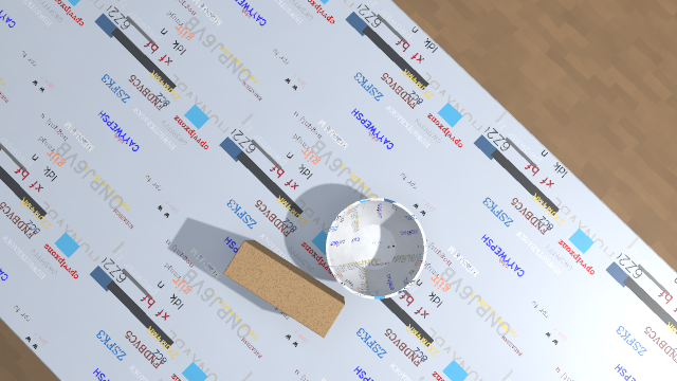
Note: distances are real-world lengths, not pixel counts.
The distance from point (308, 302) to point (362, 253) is 4 in.
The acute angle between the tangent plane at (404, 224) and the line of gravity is 27°.
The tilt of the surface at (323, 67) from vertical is 90°.
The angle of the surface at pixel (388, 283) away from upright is 27°.
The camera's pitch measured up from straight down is 4°.
